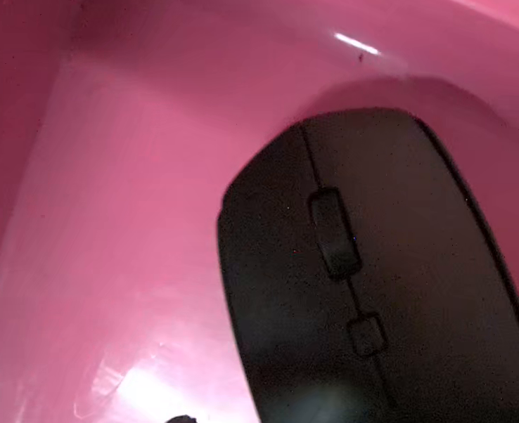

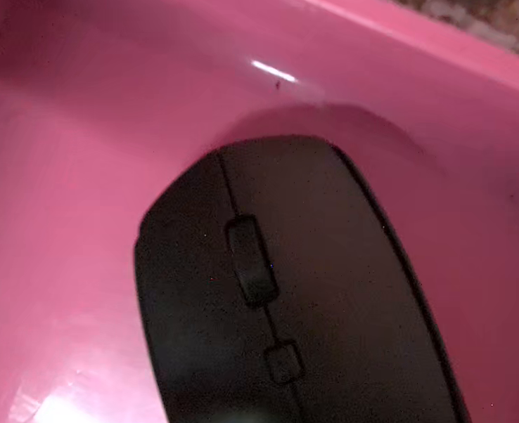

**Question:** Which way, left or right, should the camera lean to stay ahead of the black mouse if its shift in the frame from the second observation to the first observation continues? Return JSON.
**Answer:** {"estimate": "right"}

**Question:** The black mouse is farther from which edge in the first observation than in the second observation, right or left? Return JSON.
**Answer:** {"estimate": "left"}

